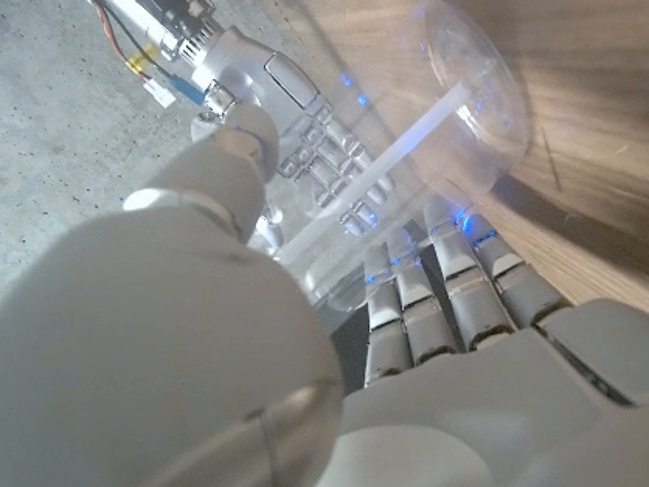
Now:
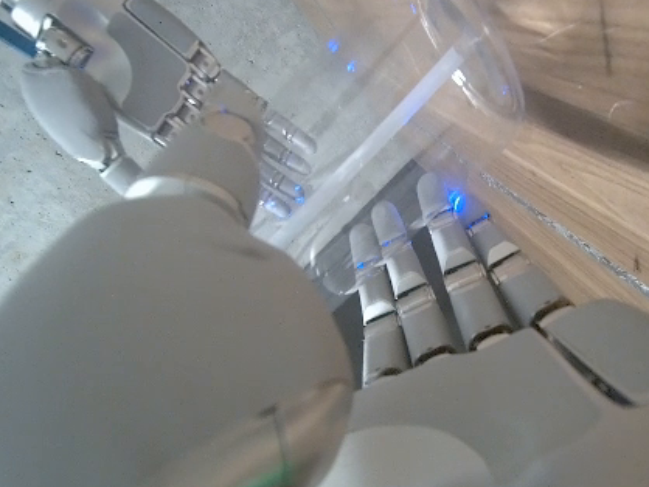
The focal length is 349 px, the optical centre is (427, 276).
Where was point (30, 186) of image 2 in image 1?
[43, 227]
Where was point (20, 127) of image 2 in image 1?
[45, 174]
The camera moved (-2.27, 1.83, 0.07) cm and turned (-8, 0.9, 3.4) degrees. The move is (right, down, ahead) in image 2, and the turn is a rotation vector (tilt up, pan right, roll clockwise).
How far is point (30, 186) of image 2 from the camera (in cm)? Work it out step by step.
Same point in image 1: (43, 227)
Lens distortion: small, but non-square pixels can throw off triangulation
Depth by eye ≈ 65.1 cm
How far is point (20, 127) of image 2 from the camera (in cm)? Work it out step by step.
Same point in image 1: (45, 174)
Lens distortion: small, but non-square pixels can throw off triangulation
Depth by eye ≈ 60.4 cm
